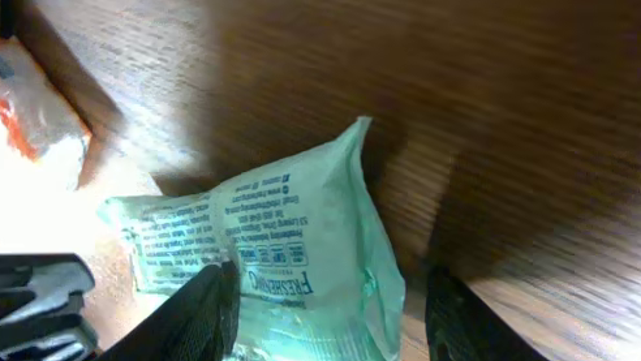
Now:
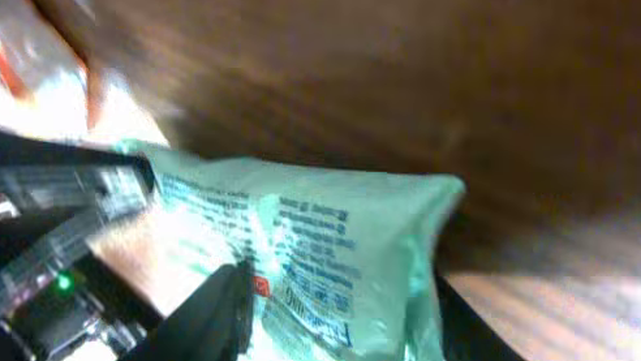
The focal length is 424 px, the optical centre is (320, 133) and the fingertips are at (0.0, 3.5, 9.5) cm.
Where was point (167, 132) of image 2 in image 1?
[163, 188]
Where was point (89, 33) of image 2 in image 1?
[96, 103]
